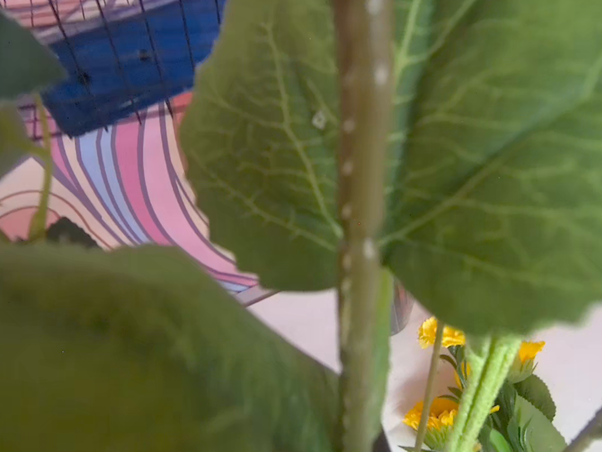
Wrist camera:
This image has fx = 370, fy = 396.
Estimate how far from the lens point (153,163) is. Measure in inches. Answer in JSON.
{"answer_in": 15.5}
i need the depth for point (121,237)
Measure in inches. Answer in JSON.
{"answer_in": 16.9}
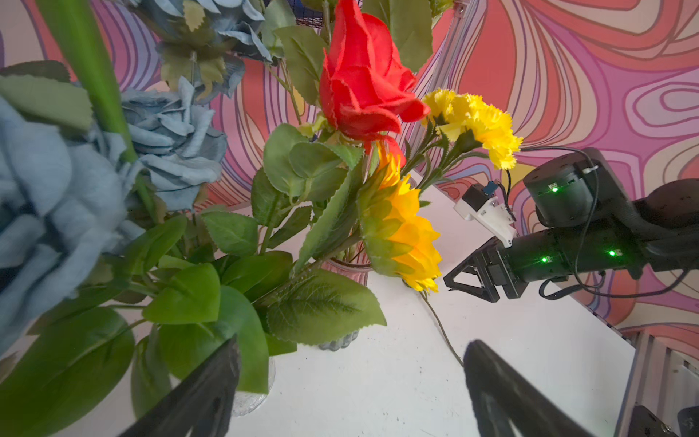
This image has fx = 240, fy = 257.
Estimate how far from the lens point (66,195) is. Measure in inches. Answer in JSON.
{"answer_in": 3.3}
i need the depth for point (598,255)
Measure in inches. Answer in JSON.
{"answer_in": 10.5}
